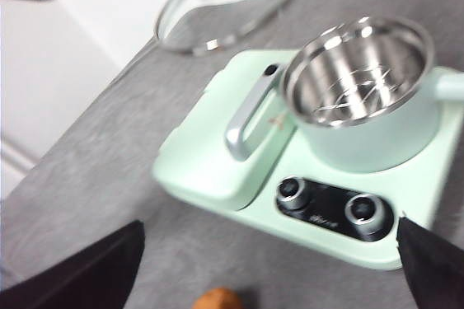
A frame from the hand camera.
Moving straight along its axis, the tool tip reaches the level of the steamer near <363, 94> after 297 mm.
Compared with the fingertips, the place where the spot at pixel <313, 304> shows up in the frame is lower.
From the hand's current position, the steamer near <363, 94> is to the right.
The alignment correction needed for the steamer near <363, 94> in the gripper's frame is 102 mm right and 27 mm down.
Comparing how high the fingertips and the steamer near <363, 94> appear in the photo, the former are lower.
